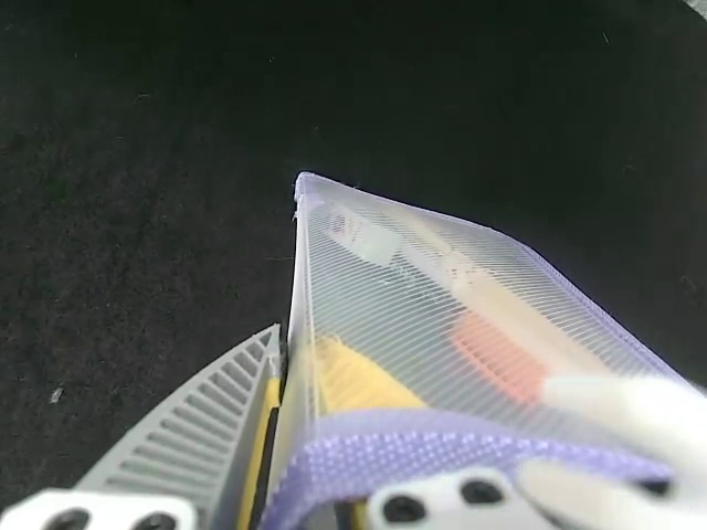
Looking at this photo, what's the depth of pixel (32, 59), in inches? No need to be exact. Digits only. 11
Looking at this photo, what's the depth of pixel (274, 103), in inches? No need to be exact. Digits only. 11
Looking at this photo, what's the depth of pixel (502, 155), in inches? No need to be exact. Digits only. 12
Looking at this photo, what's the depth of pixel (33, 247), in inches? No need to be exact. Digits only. 10
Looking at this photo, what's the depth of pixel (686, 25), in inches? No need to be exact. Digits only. 12
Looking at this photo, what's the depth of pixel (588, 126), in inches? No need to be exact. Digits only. 12
